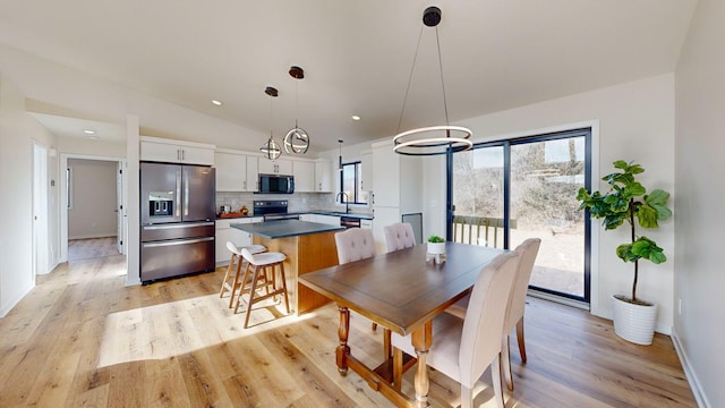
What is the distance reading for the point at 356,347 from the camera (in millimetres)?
2289

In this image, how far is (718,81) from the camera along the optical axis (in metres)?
1.50

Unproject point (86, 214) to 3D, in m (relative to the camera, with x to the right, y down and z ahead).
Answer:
(-7.64, 0.30, 7.23)

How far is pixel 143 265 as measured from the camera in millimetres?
3801

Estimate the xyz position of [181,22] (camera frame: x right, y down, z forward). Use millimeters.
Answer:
(-1752, -1763, 2531)

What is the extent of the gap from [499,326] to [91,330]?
362cm

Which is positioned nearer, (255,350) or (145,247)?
(255,350)

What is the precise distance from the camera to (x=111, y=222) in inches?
296

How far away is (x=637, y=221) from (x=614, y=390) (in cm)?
173

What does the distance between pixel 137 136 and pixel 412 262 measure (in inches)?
171

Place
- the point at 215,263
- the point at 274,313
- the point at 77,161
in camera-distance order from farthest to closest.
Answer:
the point at 77,161 → the point at 215,263 → the point at 274,313

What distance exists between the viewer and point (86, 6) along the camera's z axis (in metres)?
2.44

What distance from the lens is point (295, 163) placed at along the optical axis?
591 centimetres

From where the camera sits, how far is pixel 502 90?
295 cm

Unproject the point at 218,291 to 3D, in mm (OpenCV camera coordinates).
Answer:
(-1966, 1195, 3553)

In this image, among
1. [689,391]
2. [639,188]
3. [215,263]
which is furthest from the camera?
[215,263]

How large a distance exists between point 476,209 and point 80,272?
646cm

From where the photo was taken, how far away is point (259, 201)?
557 centimetres

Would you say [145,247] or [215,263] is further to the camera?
[215,263]

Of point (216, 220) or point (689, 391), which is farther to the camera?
point (216, 220)

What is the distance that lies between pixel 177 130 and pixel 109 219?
524 cm

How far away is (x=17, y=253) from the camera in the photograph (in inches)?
126

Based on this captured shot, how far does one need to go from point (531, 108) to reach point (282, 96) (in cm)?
337
